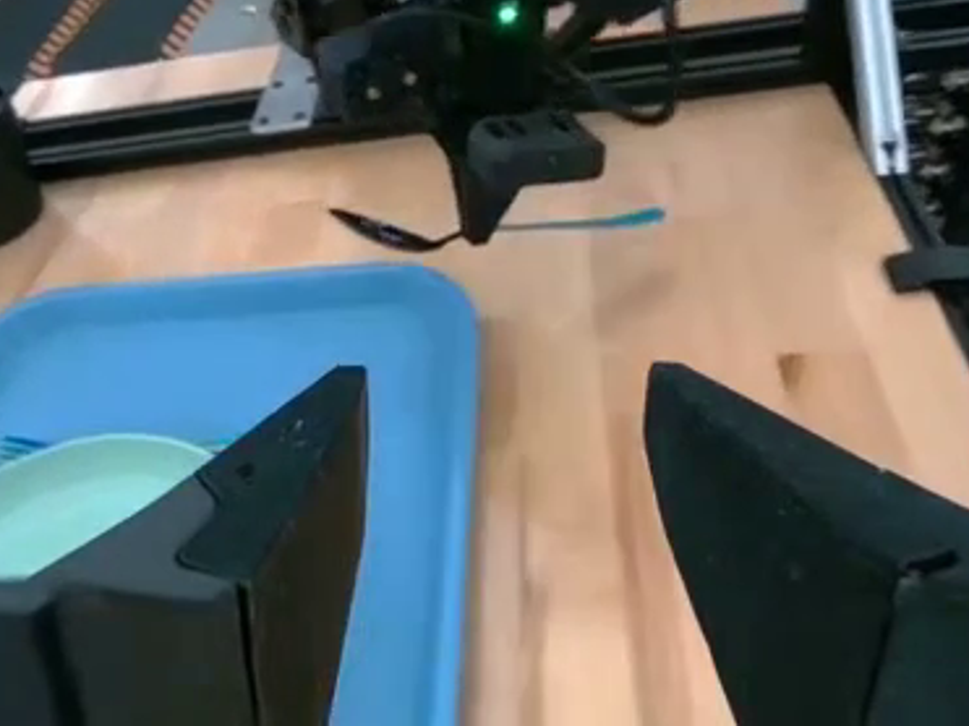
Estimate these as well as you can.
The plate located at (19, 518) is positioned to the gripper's left.
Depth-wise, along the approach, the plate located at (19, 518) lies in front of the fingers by 28.3 cm.
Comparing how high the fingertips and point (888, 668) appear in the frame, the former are higher.
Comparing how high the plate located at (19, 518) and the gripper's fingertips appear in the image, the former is lower.
